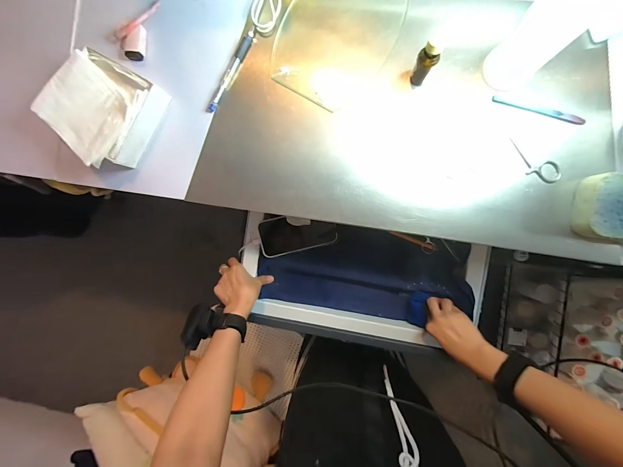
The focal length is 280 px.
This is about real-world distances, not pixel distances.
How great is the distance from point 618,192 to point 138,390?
39.89 inches

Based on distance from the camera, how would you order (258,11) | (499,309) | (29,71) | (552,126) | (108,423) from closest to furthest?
(552,126)
(258,11)
(29,71)
(108,423)
(499,309)

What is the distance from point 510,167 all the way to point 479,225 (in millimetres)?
87

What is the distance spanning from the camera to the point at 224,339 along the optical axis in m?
0.41

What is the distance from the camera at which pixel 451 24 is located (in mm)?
381

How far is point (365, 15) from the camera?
0.39 metres

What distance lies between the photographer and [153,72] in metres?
0.42

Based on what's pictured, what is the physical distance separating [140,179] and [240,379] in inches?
26.61

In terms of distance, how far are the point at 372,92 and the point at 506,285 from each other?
3.309ft

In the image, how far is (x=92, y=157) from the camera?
390mm

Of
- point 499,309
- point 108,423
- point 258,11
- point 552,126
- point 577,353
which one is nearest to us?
point 552,126

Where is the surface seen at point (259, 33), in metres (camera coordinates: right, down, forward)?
(-0.076, -0.291, 0.405)

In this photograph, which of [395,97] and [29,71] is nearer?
[395,97]

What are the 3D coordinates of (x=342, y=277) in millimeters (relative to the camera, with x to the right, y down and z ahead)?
(63, 89, 563)

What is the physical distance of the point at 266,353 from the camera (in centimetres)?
83.4

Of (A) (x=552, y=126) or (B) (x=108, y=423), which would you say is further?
(B) (x=108, y=423)

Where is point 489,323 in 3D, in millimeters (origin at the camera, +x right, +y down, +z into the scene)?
(718, 363, 1124)

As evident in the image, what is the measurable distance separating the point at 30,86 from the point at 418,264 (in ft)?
2.46

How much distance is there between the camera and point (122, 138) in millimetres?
397

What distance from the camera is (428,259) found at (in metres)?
0.54

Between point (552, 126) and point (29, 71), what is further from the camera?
point (29, 71)

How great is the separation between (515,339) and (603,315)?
293 millimetres

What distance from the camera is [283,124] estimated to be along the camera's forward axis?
40.6cm
